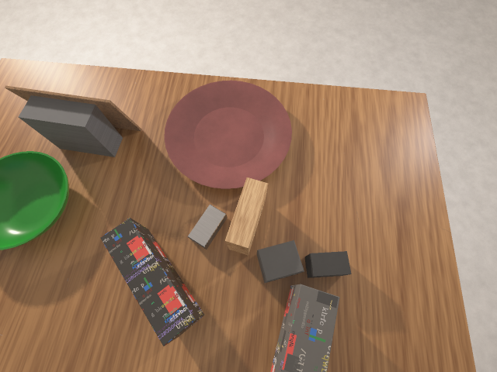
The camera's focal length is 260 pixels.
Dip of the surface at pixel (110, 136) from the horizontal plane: 90 deg
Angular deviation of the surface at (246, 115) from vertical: 89 deg
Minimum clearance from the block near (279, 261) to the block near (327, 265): 0.5 in
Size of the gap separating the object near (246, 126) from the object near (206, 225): 1.1 in
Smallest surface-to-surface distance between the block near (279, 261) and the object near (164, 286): 3.7 in
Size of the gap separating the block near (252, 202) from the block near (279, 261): 0.4 in
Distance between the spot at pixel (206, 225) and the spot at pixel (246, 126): 7.7 in
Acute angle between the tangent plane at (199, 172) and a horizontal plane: 25 deg
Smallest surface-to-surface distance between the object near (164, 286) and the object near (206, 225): 1.7 in
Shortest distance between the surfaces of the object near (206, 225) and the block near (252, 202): 0.7 in
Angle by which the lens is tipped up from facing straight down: 22 deg
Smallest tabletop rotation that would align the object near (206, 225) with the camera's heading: 31 deg
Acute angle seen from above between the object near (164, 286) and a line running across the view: 52 deg
